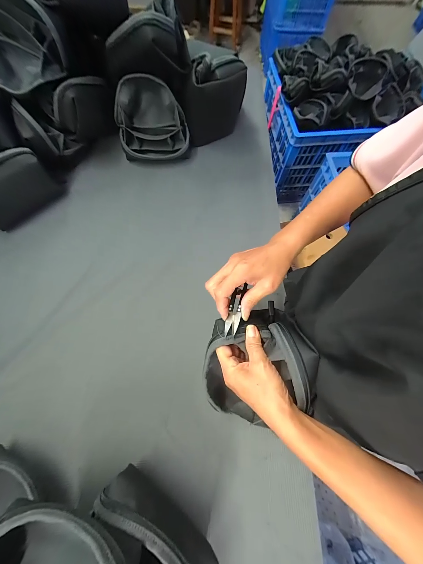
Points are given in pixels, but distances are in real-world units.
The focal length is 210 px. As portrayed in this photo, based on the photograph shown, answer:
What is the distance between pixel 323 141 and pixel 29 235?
1.286 metres

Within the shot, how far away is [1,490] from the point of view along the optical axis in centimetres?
32.2

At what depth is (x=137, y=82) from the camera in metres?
0.481

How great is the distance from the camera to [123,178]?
0.663m

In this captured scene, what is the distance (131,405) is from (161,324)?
18.4cm

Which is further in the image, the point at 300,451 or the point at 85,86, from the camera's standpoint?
the point at 85,86

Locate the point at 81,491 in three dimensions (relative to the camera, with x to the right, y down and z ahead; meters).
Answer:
(-0.203, 0.327, 0.331)

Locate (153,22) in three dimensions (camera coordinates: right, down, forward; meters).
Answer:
(-0.104, -0.466, 0.380)

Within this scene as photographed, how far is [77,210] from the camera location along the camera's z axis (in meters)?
0.614

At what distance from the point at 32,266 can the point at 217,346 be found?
536 millimetres

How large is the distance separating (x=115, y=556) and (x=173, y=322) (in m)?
0.381

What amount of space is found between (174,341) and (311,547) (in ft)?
1.350

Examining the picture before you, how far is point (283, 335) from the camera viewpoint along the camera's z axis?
267mm

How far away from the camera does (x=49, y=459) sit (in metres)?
0.345

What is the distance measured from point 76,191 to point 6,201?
0.534 ft

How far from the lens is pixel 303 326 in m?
0.312

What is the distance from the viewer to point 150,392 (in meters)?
0.475

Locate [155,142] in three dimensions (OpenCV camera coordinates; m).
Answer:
(-0.141, -0.350, 0.531)

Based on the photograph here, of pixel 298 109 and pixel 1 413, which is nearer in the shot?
pixel 1 413

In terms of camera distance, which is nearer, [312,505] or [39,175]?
[312,505]

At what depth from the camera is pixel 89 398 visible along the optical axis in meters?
0.430

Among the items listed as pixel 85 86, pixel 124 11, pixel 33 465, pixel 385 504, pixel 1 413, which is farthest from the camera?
pixel 124 11

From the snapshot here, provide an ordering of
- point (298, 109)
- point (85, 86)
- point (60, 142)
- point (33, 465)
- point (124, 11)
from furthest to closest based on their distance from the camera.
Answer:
1. point (298, 109)
2. point (124, 11)
3. point (60, 142)
4. point (85, 86)
5. point (33, 465)
